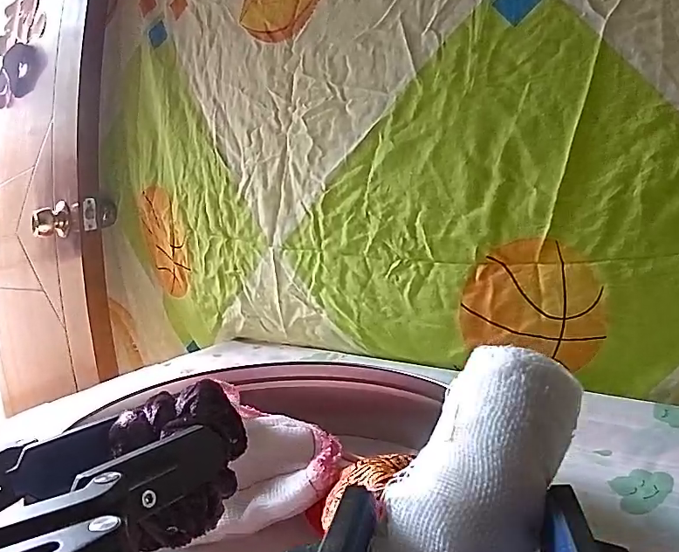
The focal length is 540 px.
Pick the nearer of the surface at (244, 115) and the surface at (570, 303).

The surface at (570, 303).

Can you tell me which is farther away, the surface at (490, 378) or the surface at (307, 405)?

The surface at (307, 405).

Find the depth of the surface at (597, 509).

0.277 m.

